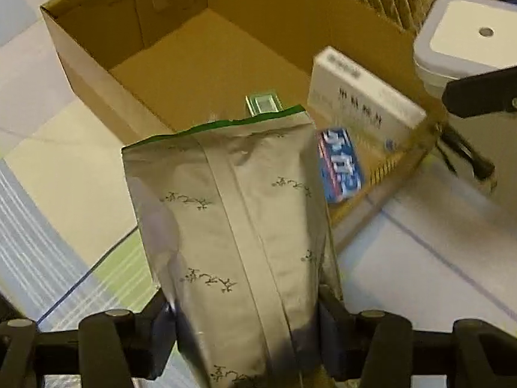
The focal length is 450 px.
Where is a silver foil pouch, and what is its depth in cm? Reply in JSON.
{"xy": [239, 235], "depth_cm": 12.1}
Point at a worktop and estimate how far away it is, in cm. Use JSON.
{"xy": [17, 187], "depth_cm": 41.4}
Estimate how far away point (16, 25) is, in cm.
53.4
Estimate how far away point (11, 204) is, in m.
0.402
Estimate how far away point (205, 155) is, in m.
0.125
